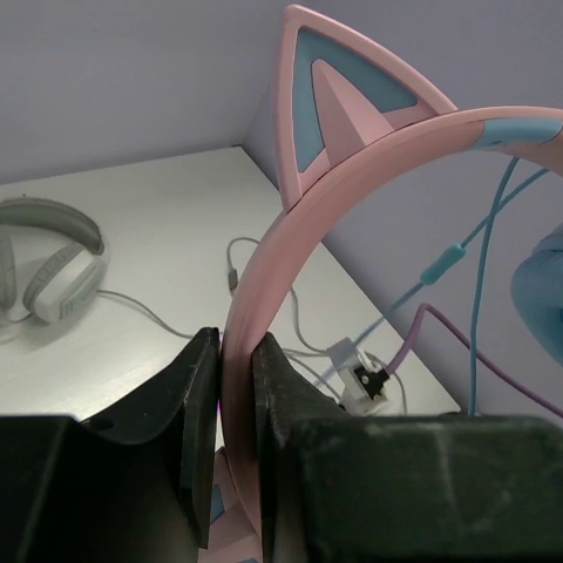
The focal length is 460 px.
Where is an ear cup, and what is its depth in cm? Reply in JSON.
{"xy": [56, 263], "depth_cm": 56.2}
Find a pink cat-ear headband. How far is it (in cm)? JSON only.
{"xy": [361, 120], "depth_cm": 12.0}
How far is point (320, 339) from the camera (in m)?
0.781
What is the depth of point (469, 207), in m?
0.715
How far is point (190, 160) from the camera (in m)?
0.920
